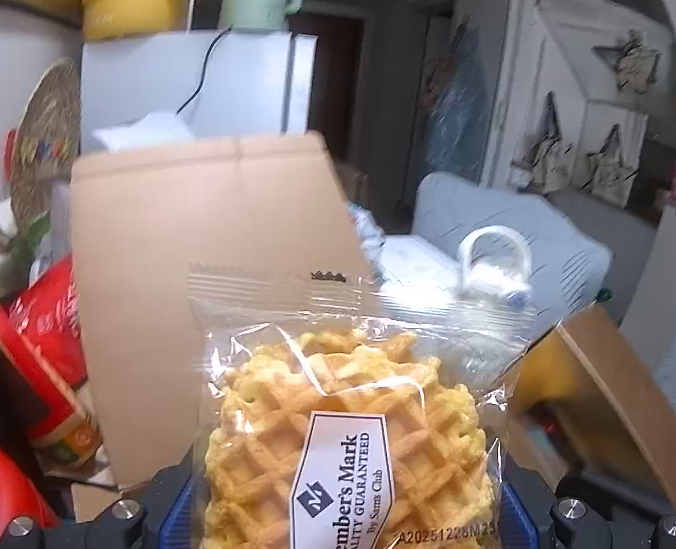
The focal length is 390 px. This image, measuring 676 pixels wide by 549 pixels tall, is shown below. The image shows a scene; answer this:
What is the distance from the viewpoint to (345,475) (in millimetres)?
75

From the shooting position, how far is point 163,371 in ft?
0.726

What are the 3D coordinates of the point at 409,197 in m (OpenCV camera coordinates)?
(0.549, -0.601, 2.970)

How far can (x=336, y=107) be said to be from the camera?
354.7 centimetres

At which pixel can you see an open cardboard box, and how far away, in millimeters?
(144, 286), 238 millimeters

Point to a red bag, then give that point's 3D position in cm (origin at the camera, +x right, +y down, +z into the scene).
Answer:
(49, 333), at (-26.4, 4.5, 28.5)

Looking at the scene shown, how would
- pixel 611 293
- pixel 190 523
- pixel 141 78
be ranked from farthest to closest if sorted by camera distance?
pixel 611 293 → pixel 141 78 → pixel 190 523

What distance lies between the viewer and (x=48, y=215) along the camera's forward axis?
38.4 cm

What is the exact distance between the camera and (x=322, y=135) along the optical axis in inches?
143.06

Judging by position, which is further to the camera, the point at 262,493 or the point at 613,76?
the point at 613,76

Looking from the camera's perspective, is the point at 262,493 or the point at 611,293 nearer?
the point at 262,493

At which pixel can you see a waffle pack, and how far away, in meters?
[350, 455], 0.078 meters

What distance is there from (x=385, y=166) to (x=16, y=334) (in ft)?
10.668

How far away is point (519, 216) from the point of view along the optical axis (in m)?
0.649

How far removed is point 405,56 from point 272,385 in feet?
10.950

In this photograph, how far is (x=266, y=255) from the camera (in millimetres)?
286

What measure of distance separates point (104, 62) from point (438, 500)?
0.888 meters

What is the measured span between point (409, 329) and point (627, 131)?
2678mm

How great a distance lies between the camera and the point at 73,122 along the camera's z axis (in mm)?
452

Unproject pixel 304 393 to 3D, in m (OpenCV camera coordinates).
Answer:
(-0.008, 0.027, 0.088)
